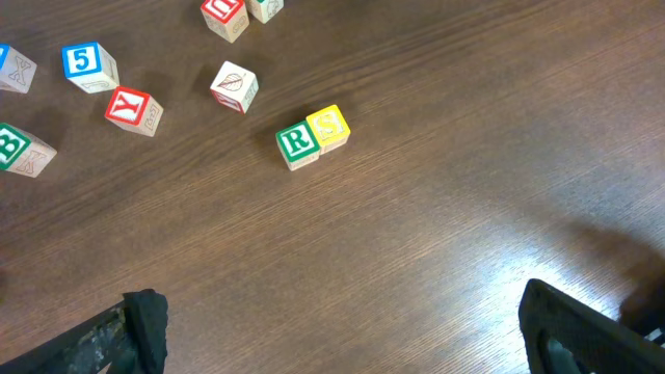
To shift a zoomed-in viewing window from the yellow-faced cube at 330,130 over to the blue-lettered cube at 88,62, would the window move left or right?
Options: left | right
left
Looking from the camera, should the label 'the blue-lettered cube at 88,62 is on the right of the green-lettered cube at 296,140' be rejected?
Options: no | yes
yes
